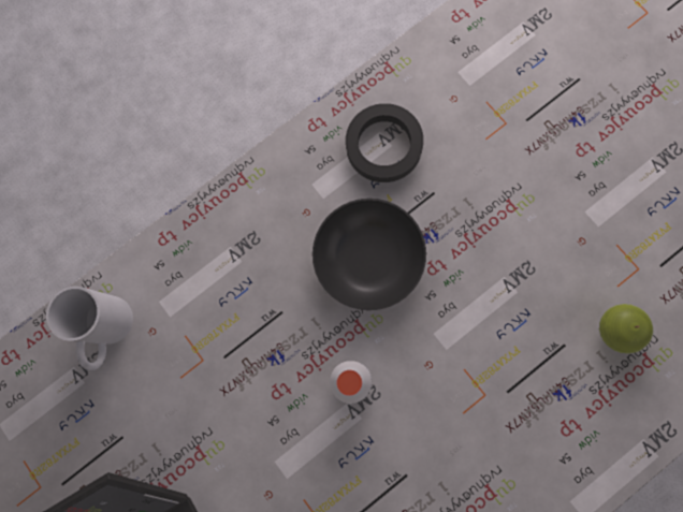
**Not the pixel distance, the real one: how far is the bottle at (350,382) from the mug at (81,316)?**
around 40.2 cm

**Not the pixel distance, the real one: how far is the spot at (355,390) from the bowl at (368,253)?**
around 21.9 cm

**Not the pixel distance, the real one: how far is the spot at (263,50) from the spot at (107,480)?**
around 127.9 cm

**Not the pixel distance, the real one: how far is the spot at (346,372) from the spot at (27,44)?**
around 149.7 cm

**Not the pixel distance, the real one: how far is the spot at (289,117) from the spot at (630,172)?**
around 95.7 cm

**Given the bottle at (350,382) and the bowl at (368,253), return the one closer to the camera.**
the bottle

